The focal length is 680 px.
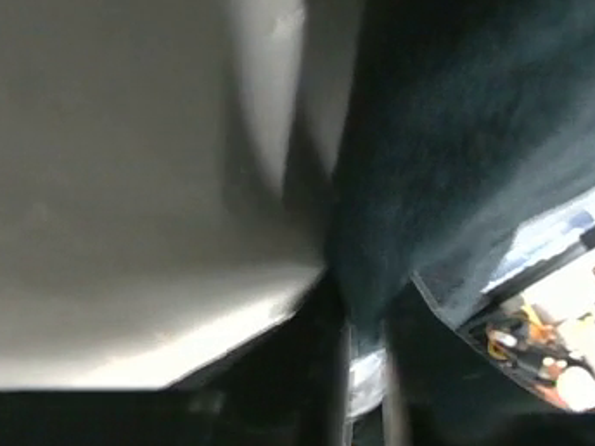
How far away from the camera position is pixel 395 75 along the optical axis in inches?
3.63

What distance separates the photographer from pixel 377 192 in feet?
0.389

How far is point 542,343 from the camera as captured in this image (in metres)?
0.902

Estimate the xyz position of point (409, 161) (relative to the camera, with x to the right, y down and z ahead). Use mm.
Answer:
(19, -10, 112)

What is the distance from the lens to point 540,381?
0.890 meters

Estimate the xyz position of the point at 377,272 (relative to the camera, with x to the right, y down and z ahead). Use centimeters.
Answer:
(1.6, 0.9, 13.0)

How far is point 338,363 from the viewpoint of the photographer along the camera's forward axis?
0.090 meters

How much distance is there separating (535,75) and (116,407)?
0.091 m

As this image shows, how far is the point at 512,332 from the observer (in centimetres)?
93.7

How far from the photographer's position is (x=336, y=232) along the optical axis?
130mm

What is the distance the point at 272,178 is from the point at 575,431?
7.2 cm

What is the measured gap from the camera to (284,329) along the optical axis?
104 mm

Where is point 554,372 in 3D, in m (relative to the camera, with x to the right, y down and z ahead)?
(0.340, 0.198, 0.876)

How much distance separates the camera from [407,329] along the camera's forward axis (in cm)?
10.2
